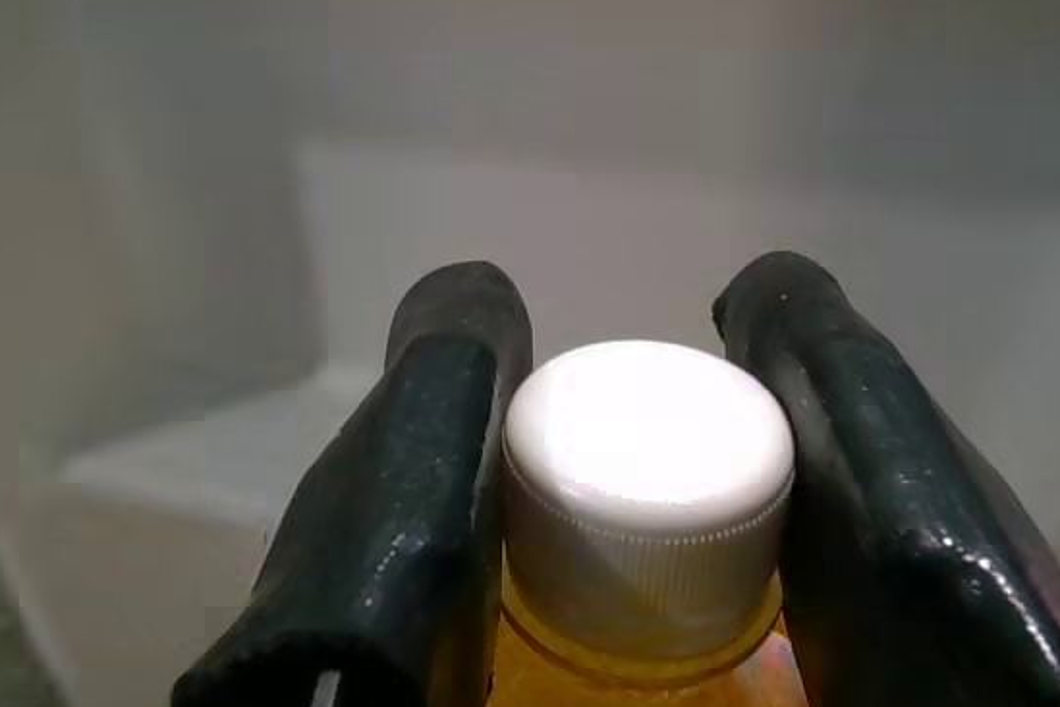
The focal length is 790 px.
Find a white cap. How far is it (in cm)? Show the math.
Position in the image: (649, 454)
Endpoints: (648, 342), (648, 657)
Span in pixels = 657 - 342 = 315 px
True span ≈ 2.8 cm
Depth = focal length × true span / span in pixels = 790 × 2.8 / 315 = 7.0 cm
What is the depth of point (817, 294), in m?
0.085
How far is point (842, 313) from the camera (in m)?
0.079
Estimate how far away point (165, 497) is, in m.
0.262
